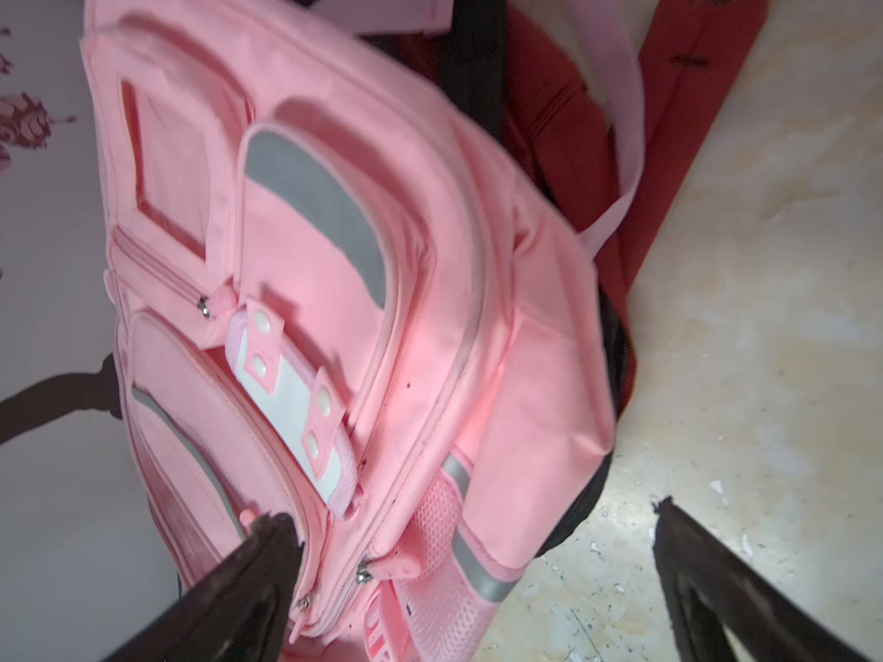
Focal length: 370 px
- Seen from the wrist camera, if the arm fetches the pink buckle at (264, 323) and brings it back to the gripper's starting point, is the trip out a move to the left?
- yes
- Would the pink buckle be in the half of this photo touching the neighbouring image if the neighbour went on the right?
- no
